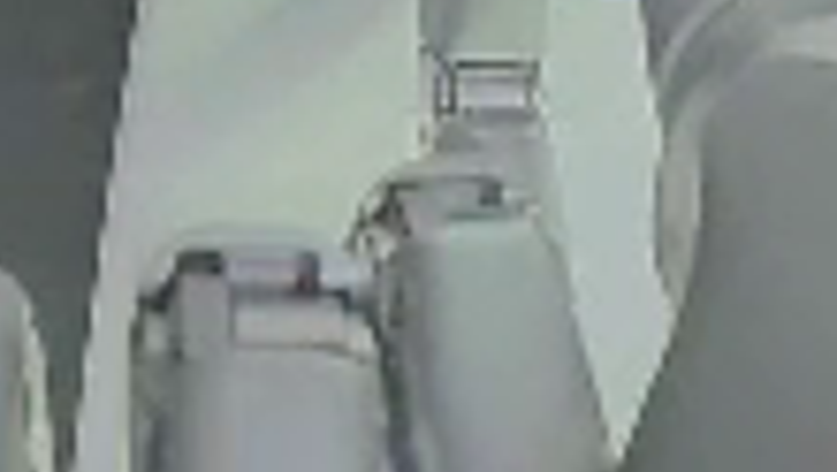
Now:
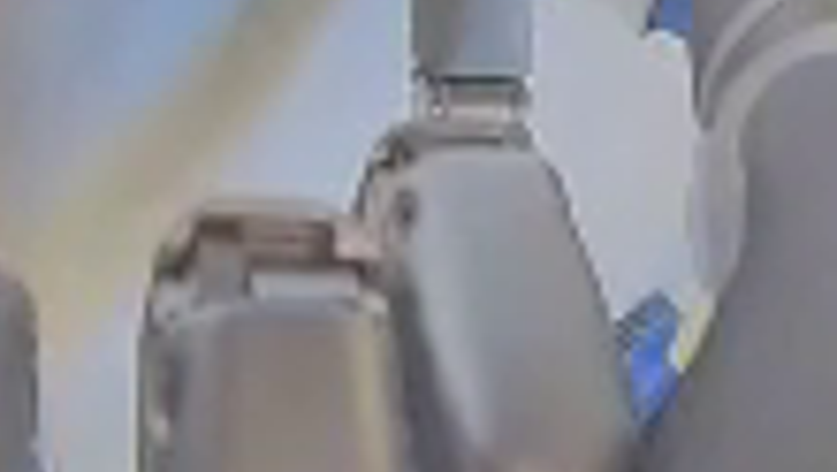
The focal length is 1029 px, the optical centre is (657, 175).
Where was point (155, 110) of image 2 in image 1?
out of view
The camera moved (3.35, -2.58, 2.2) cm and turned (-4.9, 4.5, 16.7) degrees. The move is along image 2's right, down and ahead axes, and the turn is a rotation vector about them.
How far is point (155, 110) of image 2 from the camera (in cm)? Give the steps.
Match in image 1: out of view, so can't triangulate
Depth by eye ≈ 12.6 cm
